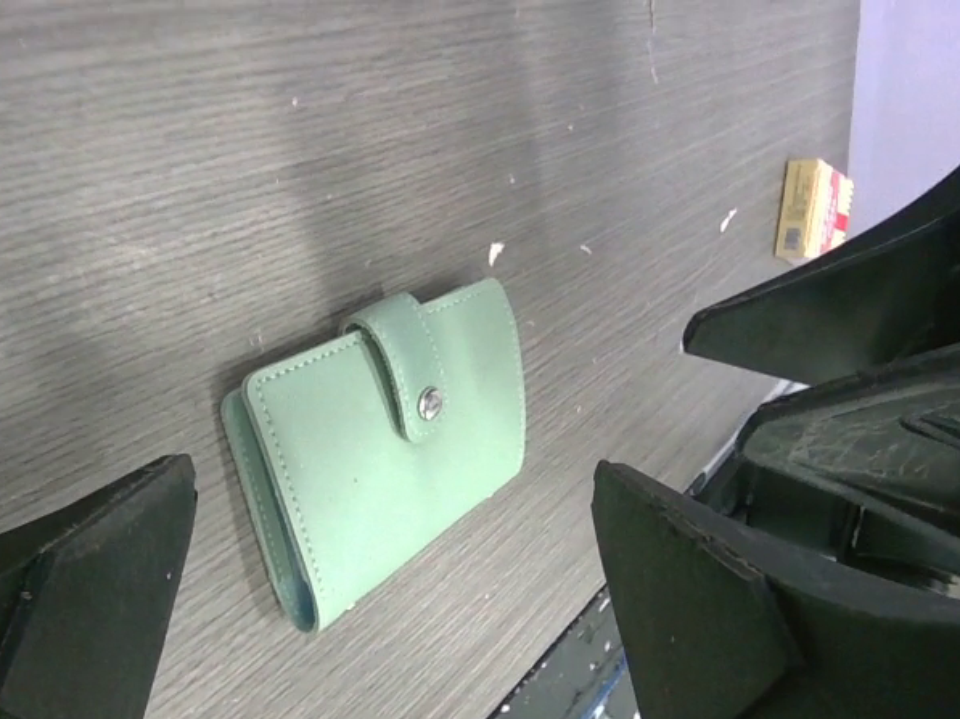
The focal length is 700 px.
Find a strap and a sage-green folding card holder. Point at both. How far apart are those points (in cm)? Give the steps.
Strap: at (391, 322), depth ≈ 19.8 cm
Sage-green folding card holder: at (377, 425), depth ≈ 19.8 cm
Offset in the image plane ≈ 3.0 cm
Depth offset = 19.8 - 19.8 = 0.0 cm
Distance = sqrt(offset in the image plane^2 + depth offset^2) = sqrt(3.0^2 + 0.0^2) = 3.0 cm
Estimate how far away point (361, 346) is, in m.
0.192
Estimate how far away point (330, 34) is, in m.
0.186
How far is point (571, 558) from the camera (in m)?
0.332
